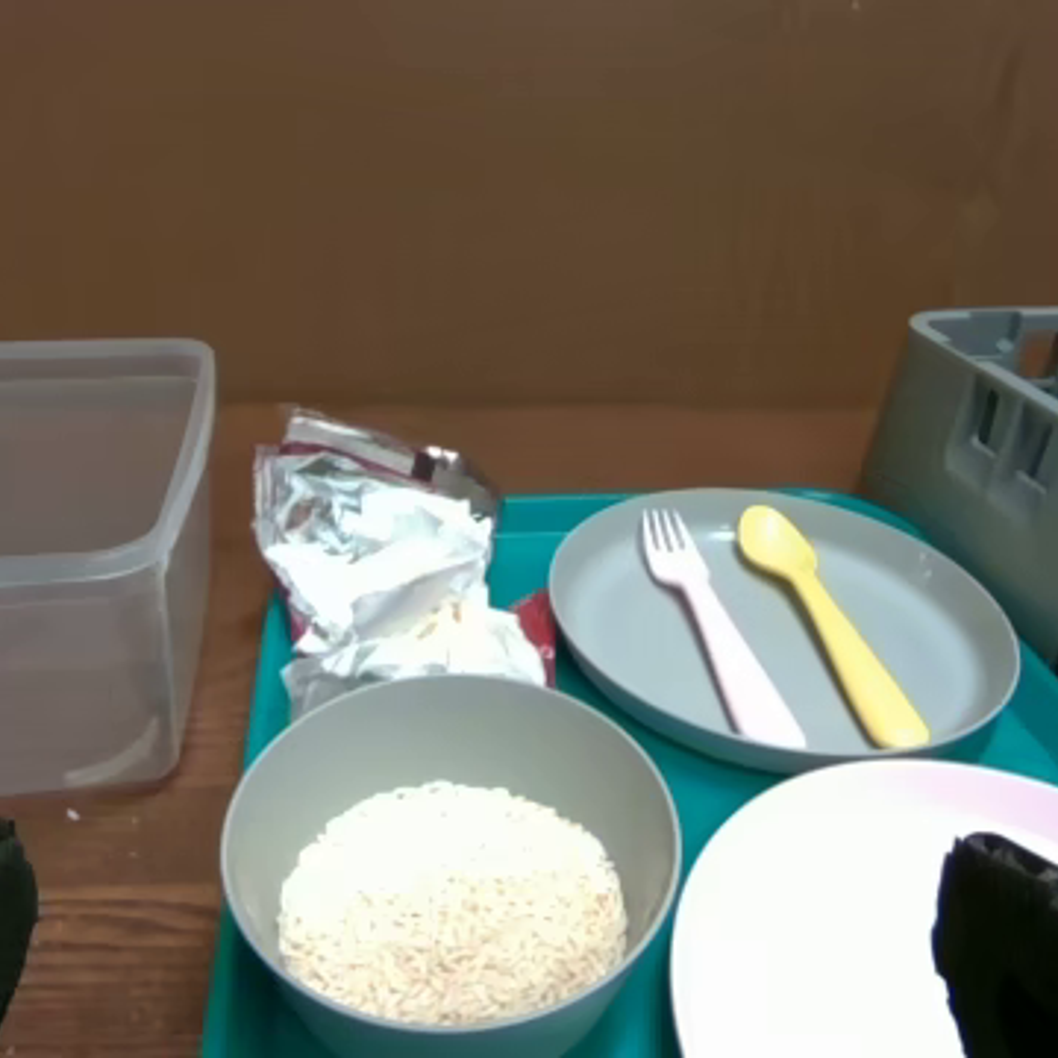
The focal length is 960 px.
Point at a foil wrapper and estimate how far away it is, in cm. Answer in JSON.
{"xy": [377, 509], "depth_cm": 38.8}
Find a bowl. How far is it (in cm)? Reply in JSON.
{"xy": [462, 730], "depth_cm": 30.3}
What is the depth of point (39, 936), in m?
0.273
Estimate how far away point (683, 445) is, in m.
0.574
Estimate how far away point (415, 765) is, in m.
0.305
